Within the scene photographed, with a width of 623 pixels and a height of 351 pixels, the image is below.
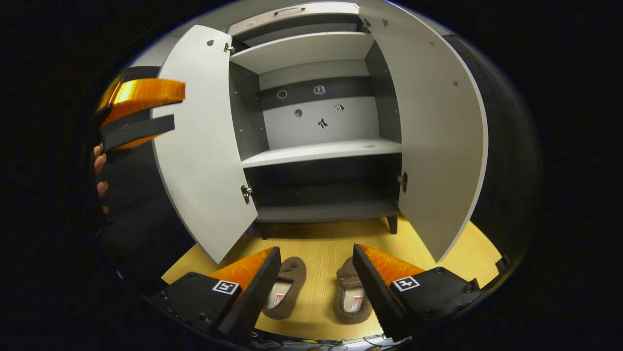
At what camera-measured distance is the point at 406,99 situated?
26.4 cm

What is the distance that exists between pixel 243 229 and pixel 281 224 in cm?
21.0

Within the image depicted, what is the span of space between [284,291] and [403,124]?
53.9cm

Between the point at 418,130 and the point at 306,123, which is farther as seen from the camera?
the point at 306,123

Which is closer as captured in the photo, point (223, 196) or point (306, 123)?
point (223, 196)

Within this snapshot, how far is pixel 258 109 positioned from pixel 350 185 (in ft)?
1.75

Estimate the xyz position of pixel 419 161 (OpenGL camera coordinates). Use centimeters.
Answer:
(23.1, 4.5, -27.6)

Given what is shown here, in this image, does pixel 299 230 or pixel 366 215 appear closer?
pixel 366 215

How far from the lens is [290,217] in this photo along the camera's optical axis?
1.427 feet

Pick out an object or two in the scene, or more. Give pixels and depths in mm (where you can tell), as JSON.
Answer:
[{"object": "open white shoe cabinet", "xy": [321, 148]}, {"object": "yellow wooden floor", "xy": [321, 239], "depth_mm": 482}]

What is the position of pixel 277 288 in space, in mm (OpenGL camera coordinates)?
(-83, -292, -271)

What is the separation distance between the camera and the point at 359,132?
62.4 cm

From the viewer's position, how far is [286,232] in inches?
21.15

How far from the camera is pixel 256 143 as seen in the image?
1.858 ft

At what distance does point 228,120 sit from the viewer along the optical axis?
1.204 ft

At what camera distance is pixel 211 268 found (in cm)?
41.9

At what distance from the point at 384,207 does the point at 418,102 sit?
328 millimetres

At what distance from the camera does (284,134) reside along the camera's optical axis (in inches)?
26.23
